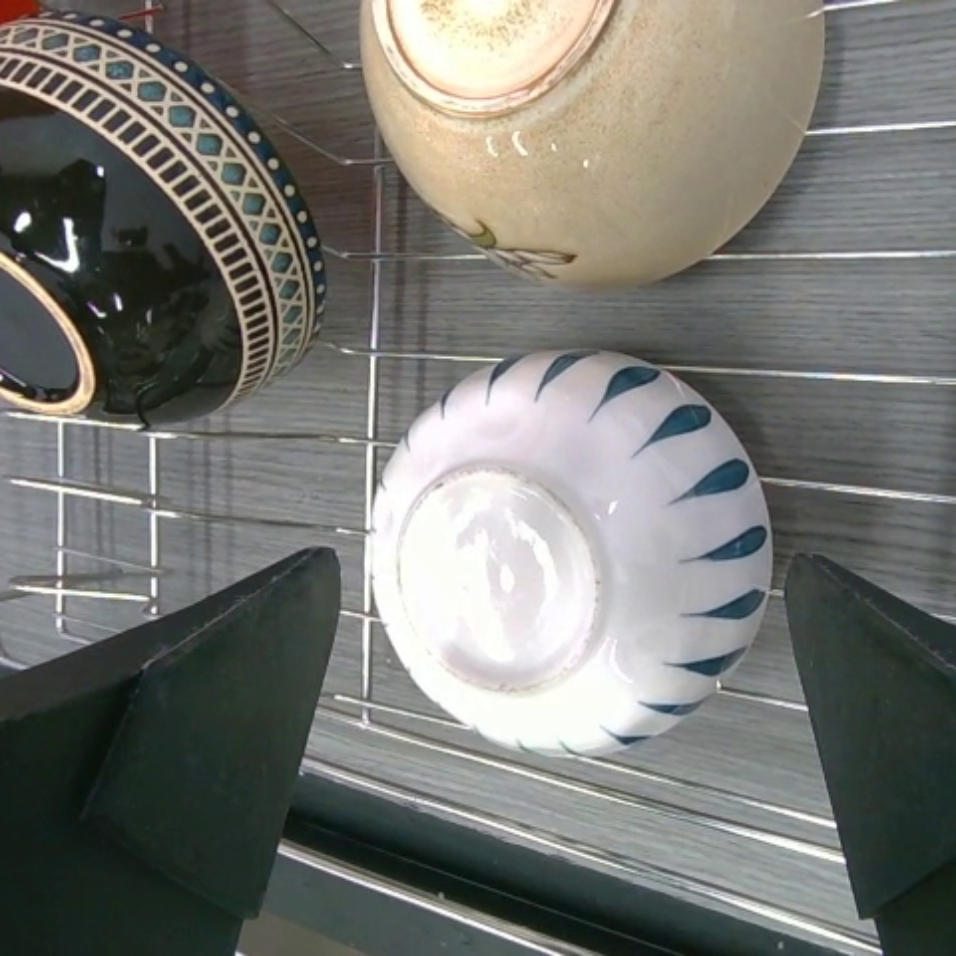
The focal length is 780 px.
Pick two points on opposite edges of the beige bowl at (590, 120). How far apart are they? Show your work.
Real span: about 10.3 cm
Edge pixels: (385, 142), (801, 142)
Apparent span = 801 - 385 = 416 px
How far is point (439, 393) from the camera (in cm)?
27.6
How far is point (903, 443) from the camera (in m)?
0.216
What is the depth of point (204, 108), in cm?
19.1
